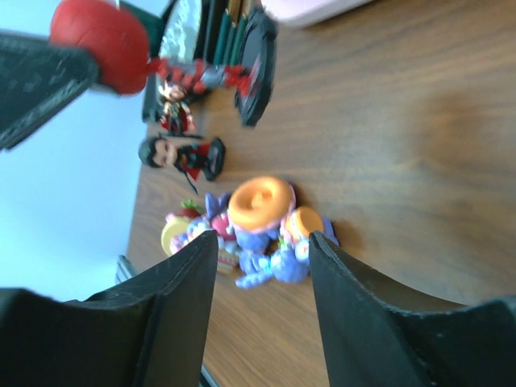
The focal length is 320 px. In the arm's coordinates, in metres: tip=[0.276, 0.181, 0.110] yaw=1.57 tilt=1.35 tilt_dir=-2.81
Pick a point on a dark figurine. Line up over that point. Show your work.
Dark figurine: at (190, 159)
Spot straight below the gripper: (386, 251)
Gap right in the picture ≈ -0.236 m
Gap up in the picture ≈ 0.139 m
Picture right, in the arm's axes = (cos(yaw), sin(yaw)) = (cos(1.57), sin(1.57)) = (0.001, 1.000)
Picture up, in the arm's axes = (-sin(yaw), cos(yaw)) = (-1.000, 0.001)
Move = gap right × picture right + gap up × picture up = -0.236 × (0.001, 1.000) + 0.139 × (-1.000, 0.001) = (-0.139, -0.236) m
New position = tip + move = (0.276, 0.181) + (-0.139, -0.236) = (0.137, -0.055) m
Distance to move = √((-0.139)² + (-0.236)²) = 0.274 m
Already lined up (within 0.02 m)? 0.274 ≥ 0.02, so no
